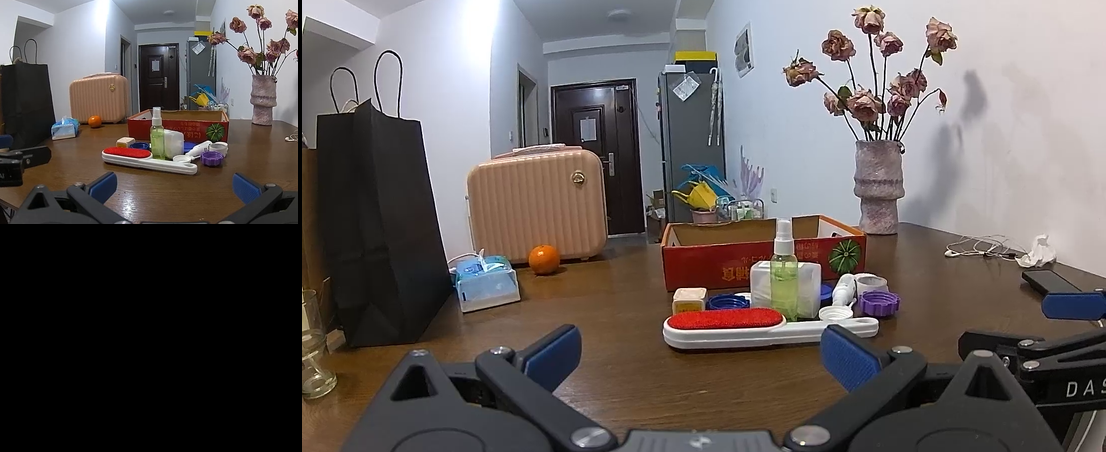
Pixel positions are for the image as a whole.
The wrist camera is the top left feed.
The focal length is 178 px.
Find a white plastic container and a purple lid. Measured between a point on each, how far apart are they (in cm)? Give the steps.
White plastic container: at (175, 142), depth: about 43.0 cm
Purple lid: at (211, 158), depth: about 39.5 cm
Gap in the image plane: about 9.0 cm
Depth gap = 43.0 - 39.5 = 3.5 cm
Distance = sqrt(gap in the image plane^2 + depth gap^2) = sqrt(9.0^2 + 3.5^2) = 9.7 cm
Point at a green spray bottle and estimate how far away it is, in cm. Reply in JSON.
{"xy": [157, 137], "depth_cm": 41.0}
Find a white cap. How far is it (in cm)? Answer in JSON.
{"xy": [181, 158], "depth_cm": 40.9}
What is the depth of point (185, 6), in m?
3.264
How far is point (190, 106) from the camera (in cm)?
349.1
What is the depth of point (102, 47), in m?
2.719
